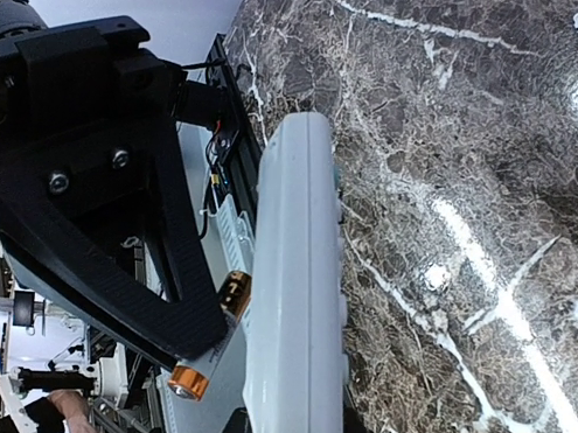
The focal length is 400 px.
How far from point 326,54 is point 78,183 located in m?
0.307

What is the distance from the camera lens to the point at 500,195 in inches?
7.56

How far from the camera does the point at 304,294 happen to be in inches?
3.13

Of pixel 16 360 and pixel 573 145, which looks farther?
pixel 16 360

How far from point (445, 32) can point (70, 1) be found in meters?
0.626

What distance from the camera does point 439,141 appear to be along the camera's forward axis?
233 mm

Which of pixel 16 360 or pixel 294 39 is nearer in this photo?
pixel 294 39

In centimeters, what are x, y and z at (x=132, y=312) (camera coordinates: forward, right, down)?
(9.5, -4.0, 2.4)

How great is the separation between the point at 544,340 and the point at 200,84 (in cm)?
51.1

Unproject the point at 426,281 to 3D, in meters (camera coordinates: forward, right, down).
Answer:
(0.229, 0.083, 0.039)

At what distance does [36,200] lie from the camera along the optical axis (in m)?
0.095

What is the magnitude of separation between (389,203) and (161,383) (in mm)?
620

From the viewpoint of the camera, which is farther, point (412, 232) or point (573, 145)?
point (412, 232)

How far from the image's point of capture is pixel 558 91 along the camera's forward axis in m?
0.164

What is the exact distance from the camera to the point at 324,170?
97mm

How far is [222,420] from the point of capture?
0.446 metres

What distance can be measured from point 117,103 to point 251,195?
33.9 cm

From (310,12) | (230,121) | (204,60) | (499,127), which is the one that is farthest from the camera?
(204,60)

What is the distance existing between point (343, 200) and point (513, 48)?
0.169 meters

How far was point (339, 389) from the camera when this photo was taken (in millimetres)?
70

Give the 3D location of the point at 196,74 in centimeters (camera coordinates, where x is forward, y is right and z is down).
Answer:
(73.1, -17.9, -27.6)

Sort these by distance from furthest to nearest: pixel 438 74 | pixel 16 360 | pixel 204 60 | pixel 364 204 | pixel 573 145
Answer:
pixel 16 360 → pixel 204 60 → pixel 364 204 → pixel 438 74 → pixel 573 145

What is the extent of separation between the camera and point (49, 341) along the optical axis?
291.4cm
